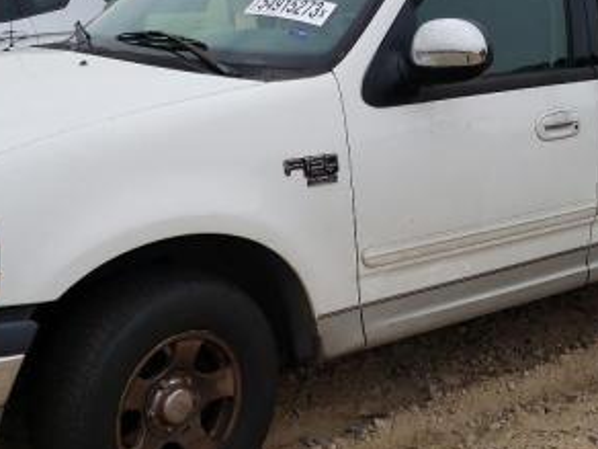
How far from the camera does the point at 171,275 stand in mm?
2921

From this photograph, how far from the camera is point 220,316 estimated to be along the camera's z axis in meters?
2.97

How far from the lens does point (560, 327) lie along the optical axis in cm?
477

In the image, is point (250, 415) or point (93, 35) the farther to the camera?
point (93, 35)

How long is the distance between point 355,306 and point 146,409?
76cm

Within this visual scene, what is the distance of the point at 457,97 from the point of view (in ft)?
11.2

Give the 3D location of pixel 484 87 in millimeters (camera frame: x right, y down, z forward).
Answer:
(623, -461, 3506)

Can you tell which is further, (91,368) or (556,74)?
(556,74)

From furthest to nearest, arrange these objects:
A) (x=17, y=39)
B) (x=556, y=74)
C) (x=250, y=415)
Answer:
(x=17, y=39)
(x=556, y=74)
(x=250, y=415)

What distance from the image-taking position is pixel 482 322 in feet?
15.5

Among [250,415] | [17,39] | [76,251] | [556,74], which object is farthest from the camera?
[17,39]

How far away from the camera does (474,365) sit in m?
4.32

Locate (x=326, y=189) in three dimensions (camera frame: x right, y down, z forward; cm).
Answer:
(8, -10, 313)

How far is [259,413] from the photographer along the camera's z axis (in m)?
3.17

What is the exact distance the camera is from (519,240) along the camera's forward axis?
147 inches

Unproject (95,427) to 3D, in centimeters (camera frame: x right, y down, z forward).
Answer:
(-54, 54, 276)

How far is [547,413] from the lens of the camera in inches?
155

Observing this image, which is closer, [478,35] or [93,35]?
[478,35]

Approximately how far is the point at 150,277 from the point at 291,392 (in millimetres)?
1296

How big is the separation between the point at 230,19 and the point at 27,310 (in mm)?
1375

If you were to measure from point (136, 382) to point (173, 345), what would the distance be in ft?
0.47

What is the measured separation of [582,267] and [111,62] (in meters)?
1.94

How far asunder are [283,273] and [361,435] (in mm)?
819
